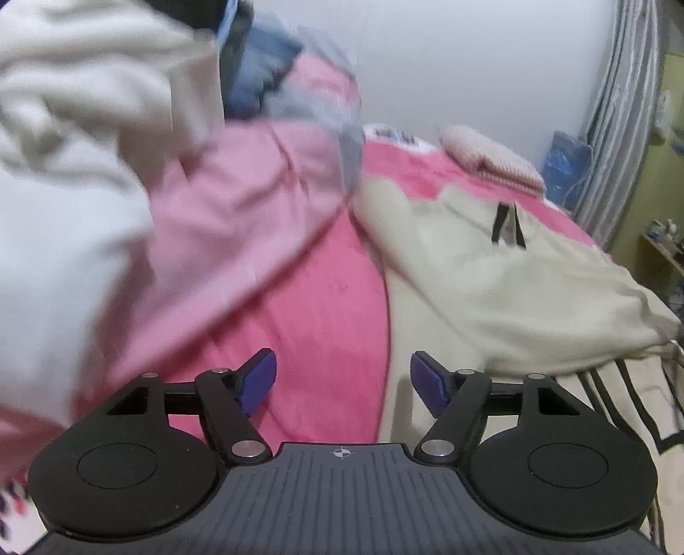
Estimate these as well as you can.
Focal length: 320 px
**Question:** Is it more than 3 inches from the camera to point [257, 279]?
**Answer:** Yes

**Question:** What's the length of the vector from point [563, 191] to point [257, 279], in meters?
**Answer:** 1.765

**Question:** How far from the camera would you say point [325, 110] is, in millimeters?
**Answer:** 361

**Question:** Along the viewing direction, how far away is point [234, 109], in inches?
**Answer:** 9.9

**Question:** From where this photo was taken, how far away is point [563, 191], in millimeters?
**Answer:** 1373

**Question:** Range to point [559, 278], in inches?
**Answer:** 13.3

